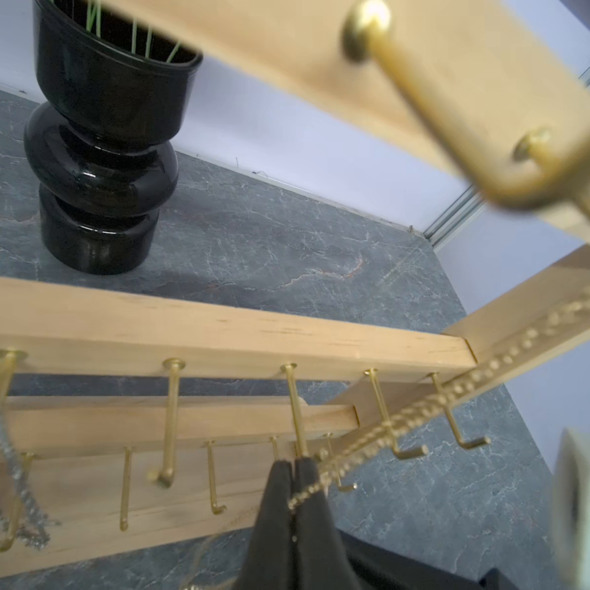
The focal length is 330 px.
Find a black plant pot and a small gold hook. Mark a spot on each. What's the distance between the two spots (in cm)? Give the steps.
Black plant pot: at (101, 130), depth: about 20.0 cm
Small gold hook: at (0, 545), depth: about 17.3 cm
Gap in the image plane: about 21.9 cm
Depth gap = 20.0 - 17.3 = 2.7 cm
Distance = sqrt(gap in the image plane^2 + depth gap^2) = sqrt(21.9^2 + 2.7^2) = 22.1 cm
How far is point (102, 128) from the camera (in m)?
0.20
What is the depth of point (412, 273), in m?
0.58
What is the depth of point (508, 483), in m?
0.40
